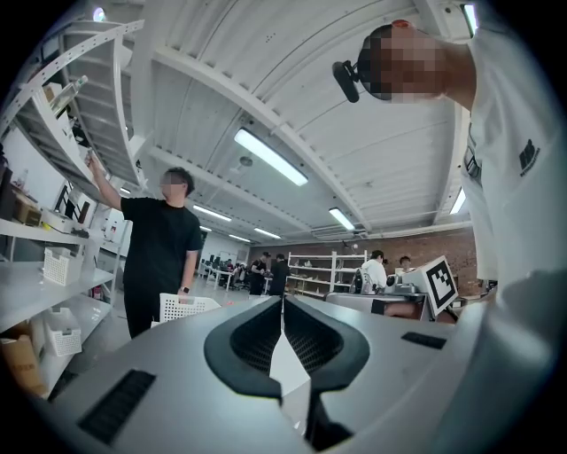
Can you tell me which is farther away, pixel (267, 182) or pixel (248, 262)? Pixel (248, 262).
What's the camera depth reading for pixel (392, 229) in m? 3.48 m.
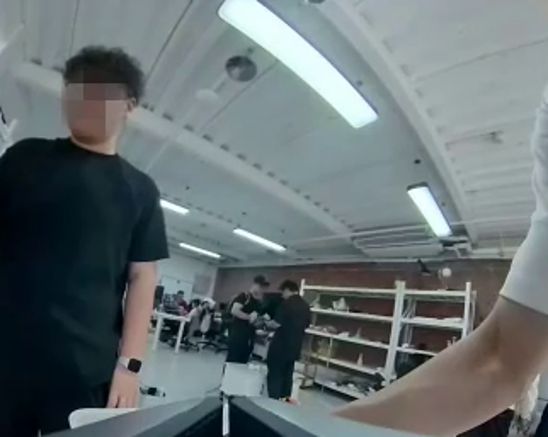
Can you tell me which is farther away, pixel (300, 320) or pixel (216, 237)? Pixel (216, 237).
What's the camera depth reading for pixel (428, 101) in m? 1.98 m.
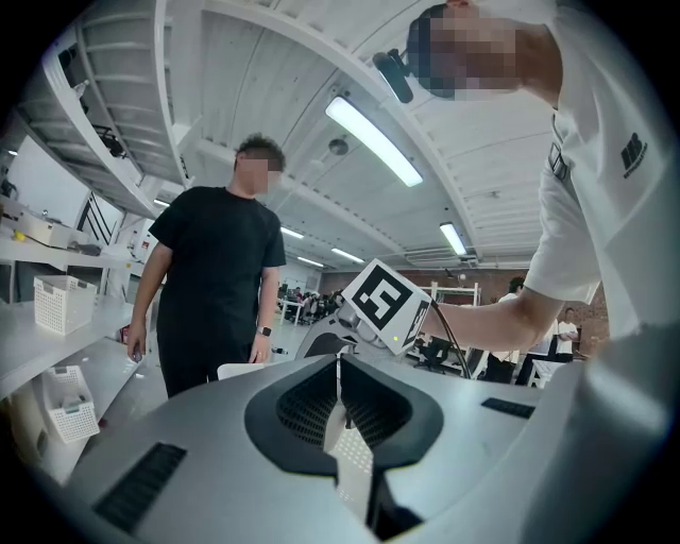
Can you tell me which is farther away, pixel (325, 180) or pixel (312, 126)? Pixel (325, 180).
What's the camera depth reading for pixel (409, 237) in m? 3.70 m.
